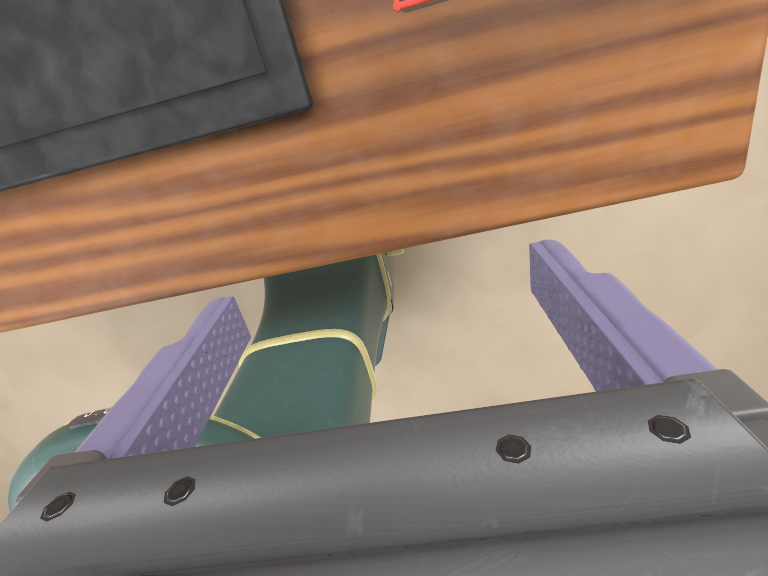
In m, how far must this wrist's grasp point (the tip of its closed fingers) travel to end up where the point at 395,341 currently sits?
1.443

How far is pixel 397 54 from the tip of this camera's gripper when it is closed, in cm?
43.5

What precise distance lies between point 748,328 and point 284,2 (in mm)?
1868

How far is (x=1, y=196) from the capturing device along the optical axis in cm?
58.3

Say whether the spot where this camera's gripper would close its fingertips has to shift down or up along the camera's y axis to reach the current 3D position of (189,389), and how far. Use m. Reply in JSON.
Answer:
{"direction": "down", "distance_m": 0.028}

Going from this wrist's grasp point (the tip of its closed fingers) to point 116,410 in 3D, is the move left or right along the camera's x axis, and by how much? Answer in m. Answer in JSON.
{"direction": "left", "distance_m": 0.068}

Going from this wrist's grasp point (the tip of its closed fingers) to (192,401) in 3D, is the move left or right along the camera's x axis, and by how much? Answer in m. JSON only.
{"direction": "left", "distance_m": 0.055}

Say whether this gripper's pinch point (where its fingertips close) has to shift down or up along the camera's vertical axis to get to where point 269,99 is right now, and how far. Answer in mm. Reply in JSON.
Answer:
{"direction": "up", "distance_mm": 232}

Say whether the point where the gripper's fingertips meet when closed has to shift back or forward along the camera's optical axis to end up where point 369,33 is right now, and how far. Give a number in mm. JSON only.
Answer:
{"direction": "forward", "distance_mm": 321}

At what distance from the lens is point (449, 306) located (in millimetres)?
1497

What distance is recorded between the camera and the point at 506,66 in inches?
19.07

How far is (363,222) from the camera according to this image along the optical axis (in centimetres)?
58.3

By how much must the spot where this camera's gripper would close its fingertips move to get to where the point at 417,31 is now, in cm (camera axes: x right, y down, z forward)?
(4.0, -30.3, 31.8)

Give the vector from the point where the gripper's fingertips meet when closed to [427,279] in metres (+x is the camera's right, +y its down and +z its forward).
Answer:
(0.158, -0.033, 1.295)

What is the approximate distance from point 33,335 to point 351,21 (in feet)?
6.150

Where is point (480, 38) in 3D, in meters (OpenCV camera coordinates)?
(0.114, -0.294, 0.472)

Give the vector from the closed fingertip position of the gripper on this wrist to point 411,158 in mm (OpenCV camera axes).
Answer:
(38, -176, 386)

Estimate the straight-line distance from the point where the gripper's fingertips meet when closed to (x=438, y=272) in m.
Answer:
1.297

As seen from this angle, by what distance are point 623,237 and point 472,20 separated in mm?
1140

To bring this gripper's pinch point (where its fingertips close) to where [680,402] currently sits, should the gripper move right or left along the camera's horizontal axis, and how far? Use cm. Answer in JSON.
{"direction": "right", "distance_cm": 4.4}
